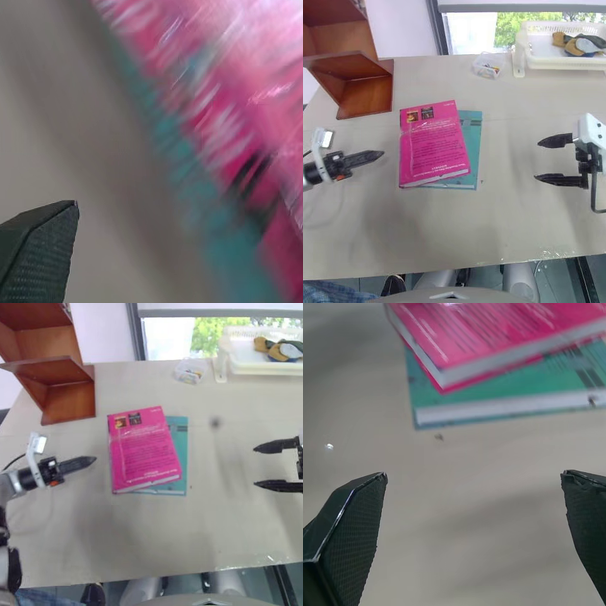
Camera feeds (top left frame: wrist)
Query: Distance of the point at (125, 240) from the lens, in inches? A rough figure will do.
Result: 6 in.
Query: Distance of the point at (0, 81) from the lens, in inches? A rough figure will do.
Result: 6 in.
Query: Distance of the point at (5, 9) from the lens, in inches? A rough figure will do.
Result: 6 in.
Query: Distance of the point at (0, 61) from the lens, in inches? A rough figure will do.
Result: 6 in.
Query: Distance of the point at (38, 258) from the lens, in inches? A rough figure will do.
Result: 3 in.
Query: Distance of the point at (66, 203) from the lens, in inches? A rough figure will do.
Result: 4 in.
